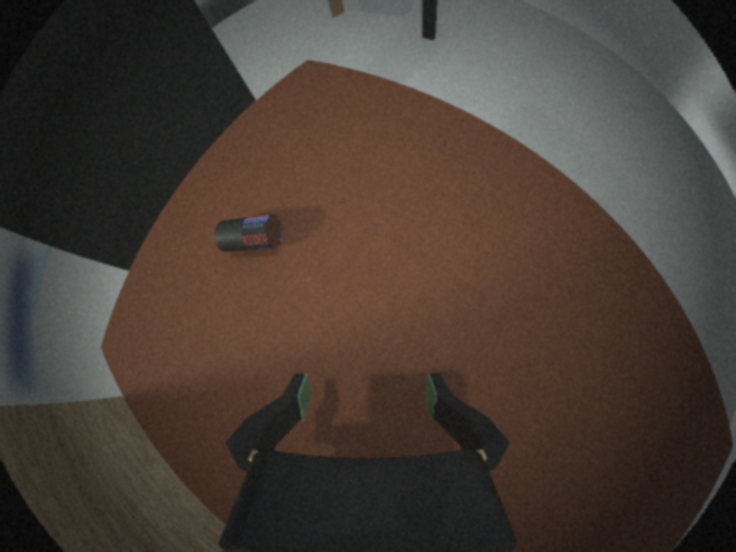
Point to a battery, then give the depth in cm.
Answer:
(249, 233), 21.1 cm

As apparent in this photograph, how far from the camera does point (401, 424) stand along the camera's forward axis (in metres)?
0.194

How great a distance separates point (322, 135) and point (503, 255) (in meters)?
0.234

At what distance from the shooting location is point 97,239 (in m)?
0.378

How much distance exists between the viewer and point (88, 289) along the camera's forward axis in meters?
1.294

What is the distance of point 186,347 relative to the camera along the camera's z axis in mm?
232

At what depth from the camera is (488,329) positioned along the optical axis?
20.2cm

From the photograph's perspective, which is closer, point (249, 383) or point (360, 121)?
point (249, 383)

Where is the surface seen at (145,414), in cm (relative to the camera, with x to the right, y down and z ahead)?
(-31.0, 19.4, 22.1)

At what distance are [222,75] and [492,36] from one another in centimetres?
227.7

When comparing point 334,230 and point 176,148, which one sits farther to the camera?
point 176,148

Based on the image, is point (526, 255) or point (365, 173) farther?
point (365, 173)

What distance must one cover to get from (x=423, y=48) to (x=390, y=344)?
2071mm

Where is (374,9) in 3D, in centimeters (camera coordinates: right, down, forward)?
(6.2, -254.5, 147.7)

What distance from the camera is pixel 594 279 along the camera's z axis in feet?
0.637

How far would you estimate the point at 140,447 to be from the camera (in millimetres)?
281

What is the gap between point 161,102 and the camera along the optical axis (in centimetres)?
35.0

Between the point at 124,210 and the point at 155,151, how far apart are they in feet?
0.561
